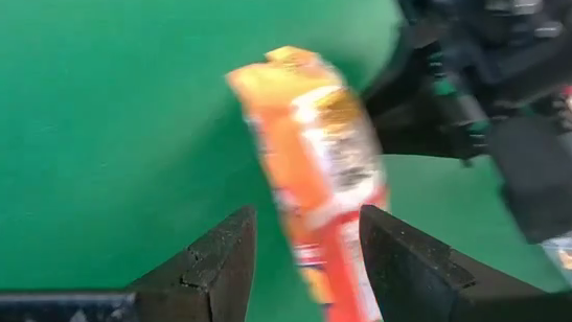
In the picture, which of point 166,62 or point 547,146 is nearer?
point 547,146

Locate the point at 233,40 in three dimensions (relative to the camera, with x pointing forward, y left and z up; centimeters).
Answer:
(20.7, 3.2, 7.4)

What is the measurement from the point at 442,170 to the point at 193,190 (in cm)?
22.0

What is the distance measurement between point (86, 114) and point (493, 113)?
0.19 meters

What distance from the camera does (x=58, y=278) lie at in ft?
0.43

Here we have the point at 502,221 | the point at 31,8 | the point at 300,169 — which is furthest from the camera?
the point at 502,221

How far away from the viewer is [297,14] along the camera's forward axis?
0.24m

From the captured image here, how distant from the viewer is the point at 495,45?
15.0cm

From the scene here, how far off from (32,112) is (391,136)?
182mm

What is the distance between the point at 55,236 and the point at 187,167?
2.50 inches

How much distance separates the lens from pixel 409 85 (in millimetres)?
205

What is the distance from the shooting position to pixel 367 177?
134 mm

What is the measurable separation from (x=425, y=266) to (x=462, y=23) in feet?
0.39

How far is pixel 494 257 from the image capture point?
11.99 inches

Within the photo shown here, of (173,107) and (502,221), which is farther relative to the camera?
(502,221)

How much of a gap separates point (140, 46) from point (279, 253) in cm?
13.3

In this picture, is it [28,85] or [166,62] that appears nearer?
[28,85]

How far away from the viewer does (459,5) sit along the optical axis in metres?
0.14

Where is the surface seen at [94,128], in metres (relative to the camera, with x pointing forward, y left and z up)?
(0.152, 0.088, 0.015)

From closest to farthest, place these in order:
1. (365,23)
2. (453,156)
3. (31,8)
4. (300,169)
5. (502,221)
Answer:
(300,169)
(31,8)
(453,156)
(365,23)
(502,221)

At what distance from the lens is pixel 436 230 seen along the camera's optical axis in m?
0.27

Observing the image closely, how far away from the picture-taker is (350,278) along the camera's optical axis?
12.9 centimetres

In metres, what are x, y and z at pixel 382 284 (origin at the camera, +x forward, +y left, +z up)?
(0.088, -0.025, -0.032)
